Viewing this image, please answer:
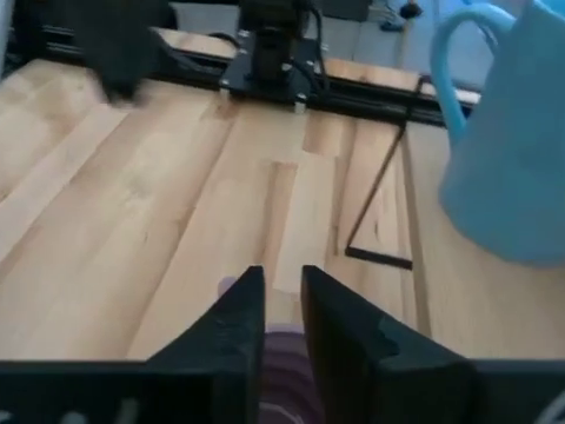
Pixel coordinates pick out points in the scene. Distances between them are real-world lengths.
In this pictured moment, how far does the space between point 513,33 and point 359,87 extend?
0.440 metres

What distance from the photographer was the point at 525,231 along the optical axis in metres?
0.178

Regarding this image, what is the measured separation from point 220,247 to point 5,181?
240 mm

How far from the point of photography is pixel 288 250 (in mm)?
367

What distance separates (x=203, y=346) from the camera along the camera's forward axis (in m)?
0.060

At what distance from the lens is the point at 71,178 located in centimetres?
38.9

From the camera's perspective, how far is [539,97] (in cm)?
14.9

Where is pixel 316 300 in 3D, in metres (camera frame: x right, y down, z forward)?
(0.007, 0.020, 0.087)

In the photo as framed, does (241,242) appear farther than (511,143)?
Yes

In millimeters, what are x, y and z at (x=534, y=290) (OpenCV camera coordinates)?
(114, 35, 181)

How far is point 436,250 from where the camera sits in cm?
18.9

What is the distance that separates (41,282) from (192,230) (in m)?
0.137

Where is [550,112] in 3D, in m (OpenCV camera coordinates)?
(0.098, -0.037, 0.149)

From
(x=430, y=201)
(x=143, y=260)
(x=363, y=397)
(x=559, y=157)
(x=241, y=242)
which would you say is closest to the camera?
(x=363, y=397)

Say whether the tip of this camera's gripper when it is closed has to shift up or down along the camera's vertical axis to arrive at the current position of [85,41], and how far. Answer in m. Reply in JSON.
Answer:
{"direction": "up", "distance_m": 0.057}

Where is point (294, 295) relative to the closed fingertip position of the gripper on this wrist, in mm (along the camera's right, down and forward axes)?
(9, 54, 224)

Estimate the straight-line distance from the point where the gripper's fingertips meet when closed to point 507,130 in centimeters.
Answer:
12.1

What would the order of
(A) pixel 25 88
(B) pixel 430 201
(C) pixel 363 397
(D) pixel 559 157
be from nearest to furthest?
(C) pixel 363 397
(D) pixel 559 157
(B) pixel 430 201
(A) pixel 25 88

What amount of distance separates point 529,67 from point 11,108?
54.3cm

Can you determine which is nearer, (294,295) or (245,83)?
(294,295)

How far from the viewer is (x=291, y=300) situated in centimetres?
32.8

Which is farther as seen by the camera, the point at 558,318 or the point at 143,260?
the point at 143,260

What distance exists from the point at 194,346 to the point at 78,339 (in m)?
0.267

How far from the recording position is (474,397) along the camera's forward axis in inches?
1.51

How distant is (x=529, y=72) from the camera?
5.95 inches

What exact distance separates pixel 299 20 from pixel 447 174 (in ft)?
1.193

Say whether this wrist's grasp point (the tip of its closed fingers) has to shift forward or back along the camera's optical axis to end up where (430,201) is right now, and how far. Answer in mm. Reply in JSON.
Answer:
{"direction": "forward", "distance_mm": 102}
